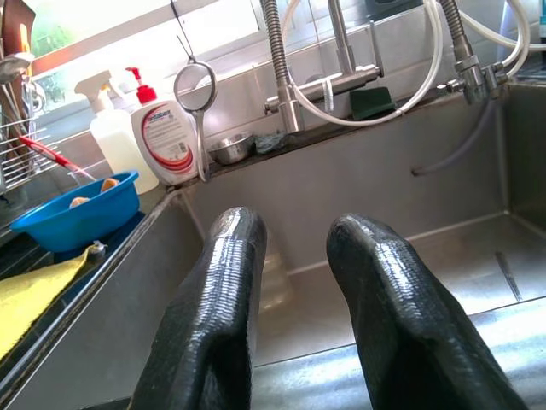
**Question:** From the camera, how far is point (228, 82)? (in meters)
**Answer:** Around 0.548 m

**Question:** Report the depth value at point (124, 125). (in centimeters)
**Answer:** Around 54.0 cm

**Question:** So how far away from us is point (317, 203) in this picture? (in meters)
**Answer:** Around 0.568 m

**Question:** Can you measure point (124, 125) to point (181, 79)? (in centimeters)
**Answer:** Around 11.5 cm

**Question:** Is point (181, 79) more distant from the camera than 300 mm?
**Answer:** Yes

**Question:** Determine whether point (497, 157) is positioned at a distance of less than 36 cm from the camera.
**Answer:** No

